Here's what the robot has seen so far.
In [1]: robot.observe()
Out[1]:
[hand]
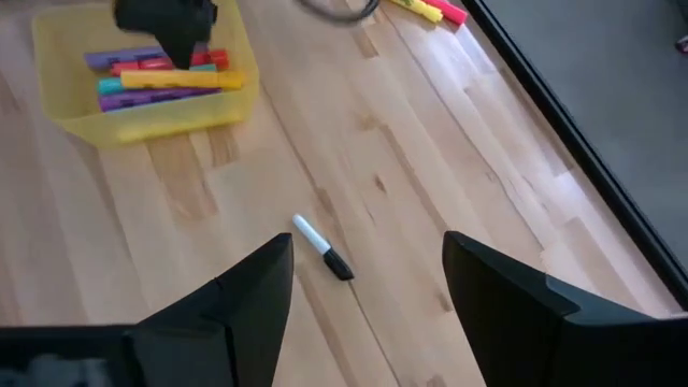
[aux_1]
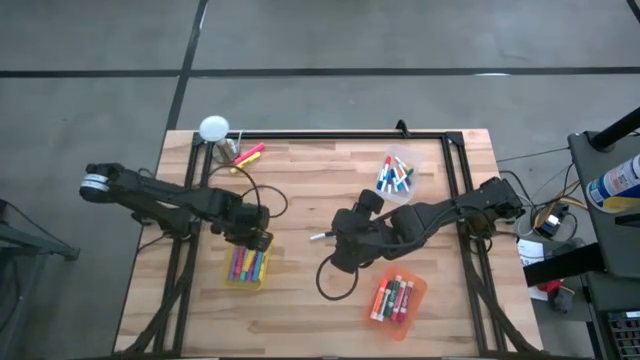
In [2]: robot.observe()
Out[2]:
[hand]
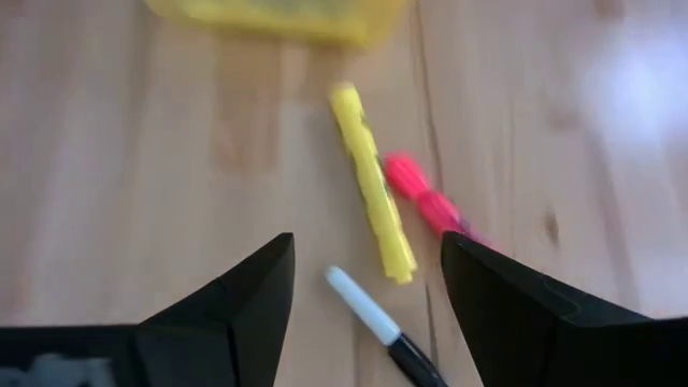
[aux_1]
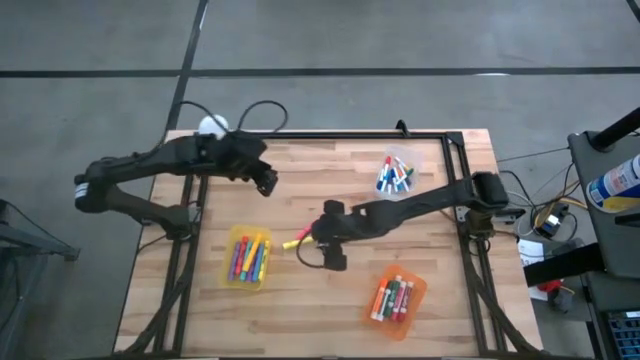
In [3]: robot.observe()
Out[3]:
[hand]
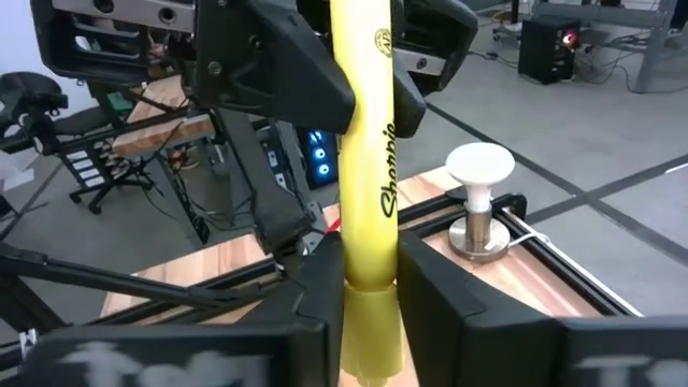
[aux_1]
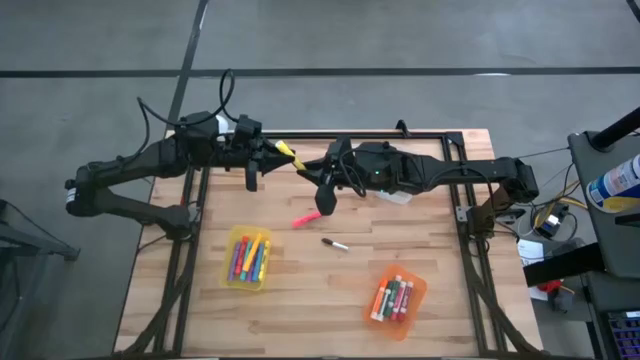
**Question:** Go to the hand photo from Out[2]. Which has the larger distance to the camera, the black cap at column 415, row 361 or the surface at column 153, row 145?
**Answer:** The surface at column 153, row 145.

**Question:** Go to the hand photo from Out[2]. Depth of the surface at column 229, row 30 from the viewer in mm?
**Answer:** 240 mm.

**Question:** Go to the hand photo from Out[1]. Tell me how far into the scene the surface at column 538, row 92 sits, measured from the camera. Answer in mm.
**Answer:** 487 mm.

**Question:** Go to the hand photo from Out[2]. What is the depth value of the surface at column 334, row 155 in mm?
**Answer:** 220 mm.

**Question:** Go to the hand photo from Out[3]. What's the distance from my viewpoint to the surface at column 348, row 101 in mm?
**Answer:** 92 mm.

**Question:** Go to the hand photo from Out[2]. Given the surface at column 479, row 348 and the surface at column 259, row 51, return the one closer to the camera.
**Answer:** The surface at column 479, row 348.

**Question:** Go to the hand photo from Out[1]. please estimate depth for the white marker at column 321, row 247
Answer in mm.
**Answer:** 349 mm.

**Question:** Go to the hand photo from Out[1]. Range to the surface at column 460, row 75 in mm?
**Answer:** 485 mm.

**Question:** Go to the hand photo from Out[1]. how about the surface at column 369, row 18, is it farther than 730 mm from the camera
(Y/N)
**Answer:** N.

